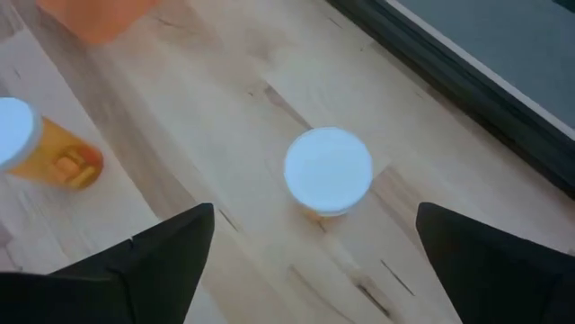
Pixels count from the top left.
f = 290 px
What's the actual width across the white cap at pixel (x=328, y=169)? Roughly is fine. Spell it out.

forty-five millimetres

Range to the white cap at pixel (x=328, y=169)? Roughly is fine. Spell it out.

one hundred forty-seven millimetres

